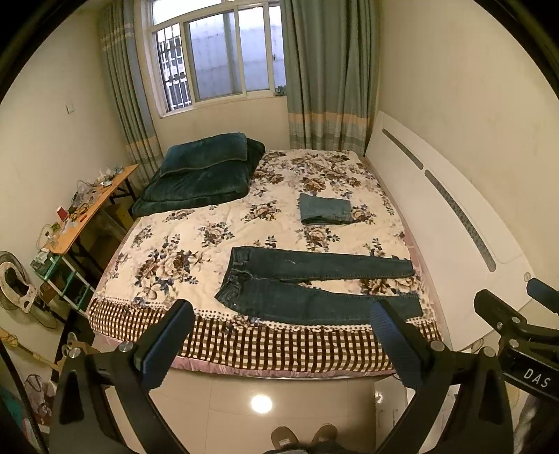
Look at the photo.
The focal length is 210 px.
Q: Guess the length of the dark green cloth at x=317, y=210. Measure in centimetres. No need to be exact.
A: about 28 centimetres
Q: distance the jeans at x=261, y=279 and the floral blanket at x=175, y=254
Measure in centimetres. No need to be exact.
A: about 48 centimetres
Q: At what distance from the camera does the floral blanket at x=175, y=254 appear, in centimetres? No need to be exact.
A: about 100 centimetres
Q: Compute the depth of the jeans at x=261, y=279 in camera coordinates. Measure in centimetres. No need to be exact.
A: about 88 centimetres
